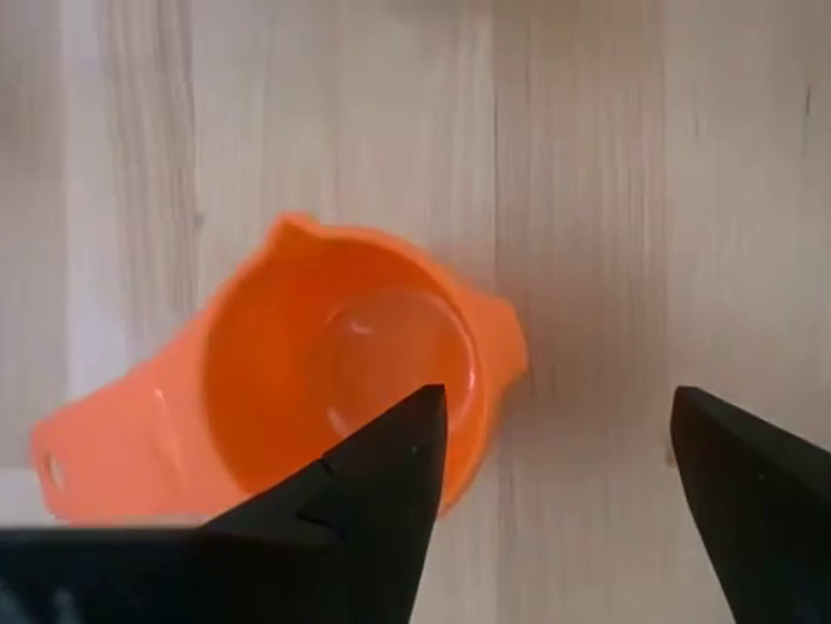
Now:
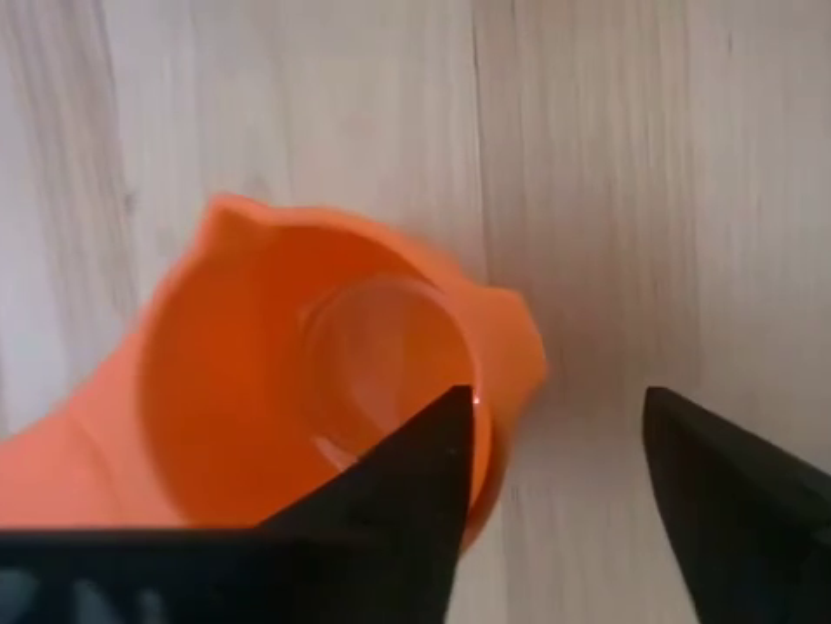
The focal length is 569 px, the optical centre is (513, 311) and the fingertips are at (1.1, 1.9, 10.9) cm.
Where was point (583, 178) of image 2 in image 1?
[577, 216]
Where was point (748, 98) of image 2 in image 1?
[710, 164]
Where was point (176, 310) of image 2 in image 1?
[236, 304]
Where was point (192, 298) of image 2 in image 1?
[249, 295]
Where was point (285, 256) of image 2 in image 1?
[328, 265]
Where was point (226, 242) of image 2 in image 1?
[284, 250]
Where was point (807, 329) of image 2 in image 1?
[753, 348]
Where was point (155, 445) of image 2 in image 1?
[209, 420]
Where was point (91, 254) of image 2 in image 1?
[159, 259]
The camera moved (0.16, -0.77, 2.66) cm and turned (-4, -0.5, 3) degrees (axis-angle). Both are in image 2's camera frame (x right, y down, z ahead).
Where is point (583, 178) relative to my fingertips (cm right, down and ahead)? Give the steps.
In image 1: (577, 216)
Lens distortion: small
Without the rotation = (577, 216) rotated by (4, 0.5, -3) degrees = (577, 171)
Parallax in y = 171 - 178 = -7 px, too small to triangulate
Depth by eye ≈ 12.2 cm
Right of the camera = (x - centre x) * depth / focal length = (583 - 513) * 12.2 / 569 = 1.5 cm
Down from the camera = (y - centre y) * depth / focal length = (178 - 311) * 12.2 / 569 = -2.9 cm
Offset = (right, down, depth) - fingertips = (1.5, -2.9, 12.2) - (1.1, 1.9, 10.9) = (0.4, -4.8, 1.3) cm
Between the fingers? no
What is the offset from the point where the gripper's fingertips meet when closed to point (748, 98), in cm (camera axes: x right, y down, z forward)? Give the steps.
In image 1: (710, 164)
Lens distortion: small
Without the rotation = (710, 164) rotated by (4, 0.5, -3) degrees = (711, 110)
Parallax in x = 711 - 748 = -37 px
Pixels from centre = 711 - 513 = 198 px
Depth = (focal length * move right - pixels from centre * move ahead) / parallax = (569 * 0.16 - 198 * 2.66) / (-37) = (91.04 - 526.68) / (-37) = -435.64 / (-37) = 11.8 cm
Right of the camera = (x - centre x) * depth / focal length = (748 - 513) * 11.8 / 569 = 4.9 cm
Down from the camera = (y - centre y) * depth / focal length = (98 - 311) * 11.8 / 569 = -4.4 cm
Offset = (right, down, depth) - fingertips = (4.9, -4.4, 11.8) - (1.1, 1.9, 10.9) = (3.8, -6.3, 0.9) cm
Between the fingers? no
